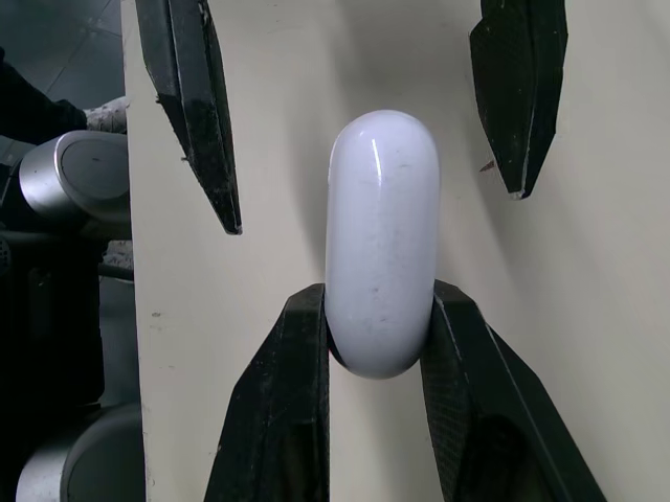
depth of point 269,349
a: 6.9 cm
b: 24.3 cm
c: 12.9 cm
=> a
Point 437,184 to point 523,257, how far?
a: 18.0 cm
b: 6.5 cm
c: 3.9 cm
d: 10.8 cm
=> d
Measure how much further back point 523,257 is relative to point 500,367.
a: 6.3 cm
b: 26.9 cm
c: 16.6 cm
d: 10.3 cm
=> d
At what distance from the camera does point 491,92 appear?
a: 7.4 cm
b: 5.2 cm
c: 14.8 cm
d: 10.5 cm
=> d
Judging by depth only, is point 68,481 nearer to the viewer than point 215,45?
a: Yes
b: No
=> b
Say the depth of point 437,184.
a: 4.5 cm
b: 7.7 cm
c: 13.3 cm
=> b
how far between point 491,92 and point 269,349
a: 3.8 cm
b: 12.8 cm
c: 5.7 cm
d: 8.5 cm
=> d
